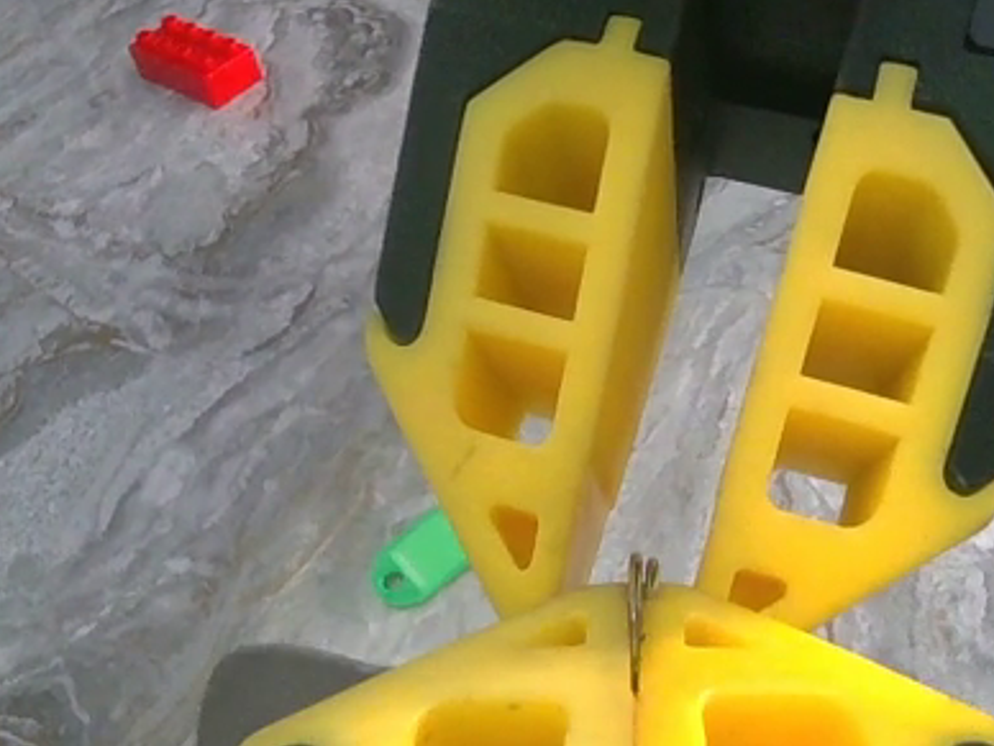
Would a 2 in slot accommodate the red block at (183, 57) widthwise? yes
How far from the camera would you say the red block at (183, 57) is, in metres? About 0.498 m.
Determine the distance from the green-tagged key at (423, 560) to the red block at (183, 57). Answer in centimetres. It comes to 31.5 cm.
